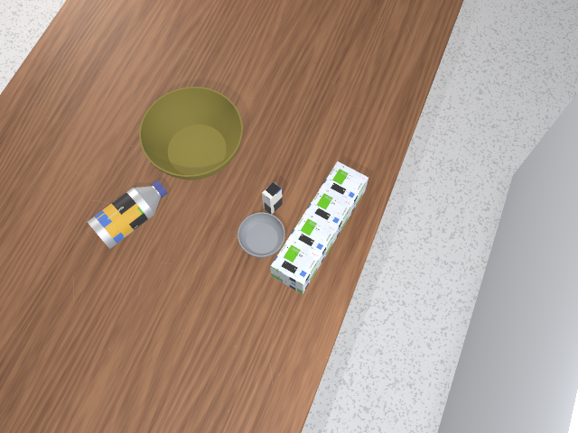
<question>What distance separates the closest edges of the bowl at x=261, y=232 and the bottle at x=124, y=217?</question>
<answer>~14.4 cm</answer>
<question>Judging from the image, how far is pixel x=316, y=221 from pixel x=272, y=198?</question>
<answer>~8.5 cm</answer>
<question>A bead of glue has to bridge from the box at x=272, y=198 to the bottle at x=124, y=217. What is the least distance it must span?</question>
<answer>~17.1 cm</answer>
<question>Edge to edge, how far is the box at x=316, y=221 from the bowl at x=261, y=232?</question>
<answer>~0.9 cm</answer>
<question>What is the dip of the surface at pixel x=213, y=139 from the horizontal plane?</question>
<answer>~0°</answer>
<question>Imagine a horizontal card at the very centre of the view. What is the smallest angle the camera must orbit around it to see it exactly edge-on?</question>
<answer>~68°</answer>
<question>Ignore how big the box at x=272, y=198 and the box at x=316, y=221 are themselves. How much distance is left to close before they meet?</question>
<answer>~5.4 cm</answer>
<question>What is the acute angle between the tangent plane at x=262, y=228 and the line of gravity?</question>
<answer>~89°</answer>
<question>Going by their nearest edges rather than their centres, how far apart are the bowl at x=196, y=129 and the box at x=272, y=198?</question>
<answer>~8.2 cm</answer>
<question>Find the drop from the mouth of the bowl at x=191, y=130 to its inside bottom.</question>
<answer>~7.2 cm</answer>
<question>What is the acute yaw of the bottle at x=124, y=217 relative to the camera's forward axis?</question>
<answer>~49°</answer>
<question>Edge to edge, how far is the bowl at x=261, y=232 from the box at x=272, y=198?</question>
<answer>~0.8 cm</answer>
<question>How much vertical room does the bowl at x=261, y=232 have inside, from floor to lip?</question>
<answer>~2.1 cm</answer>
